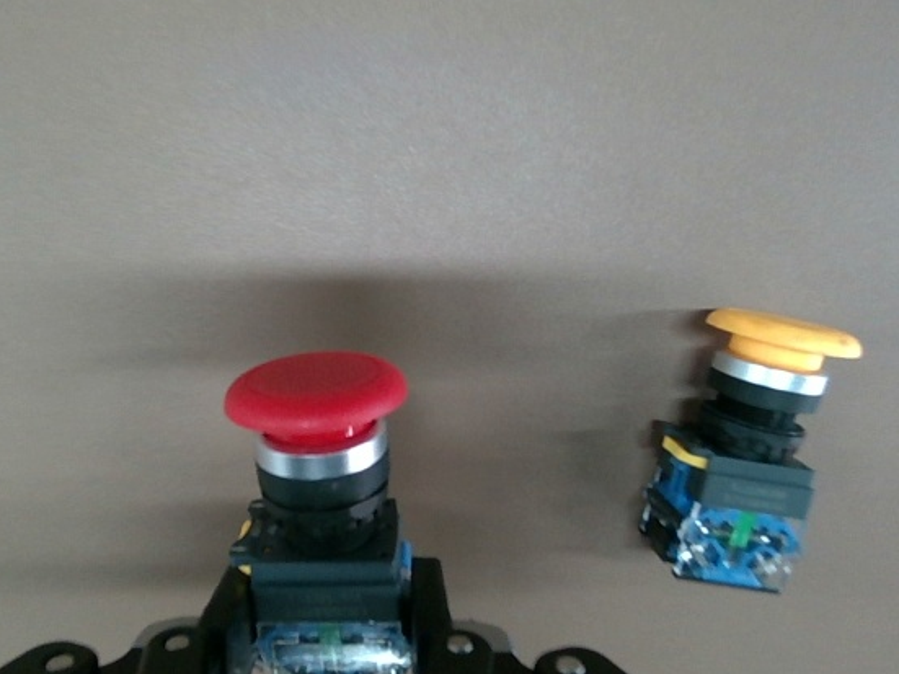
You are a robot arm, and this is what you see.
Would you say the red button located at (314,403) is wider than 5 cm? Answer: no
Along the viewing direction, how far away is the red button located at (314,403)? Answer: 12.7 cm
